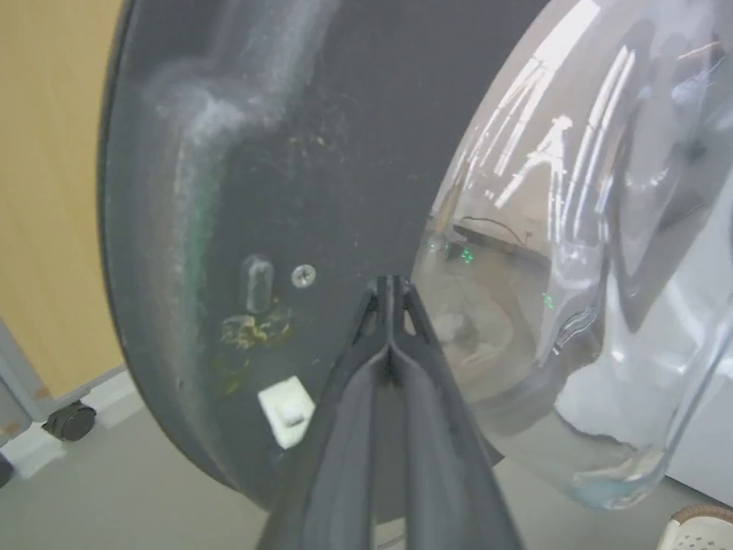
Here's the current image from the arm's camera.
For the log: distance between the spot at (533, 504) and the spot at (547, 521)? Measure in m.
0.028 m
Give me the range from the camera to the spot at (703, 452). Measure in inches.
18.4 in
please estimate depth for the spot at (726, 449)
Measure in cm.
44.7 cm
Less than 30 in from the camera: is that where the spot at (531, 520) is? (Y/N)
Y
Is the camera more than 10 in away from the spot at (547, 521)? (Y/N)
Y
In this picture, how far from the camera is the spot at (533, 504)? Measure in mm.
538 mm
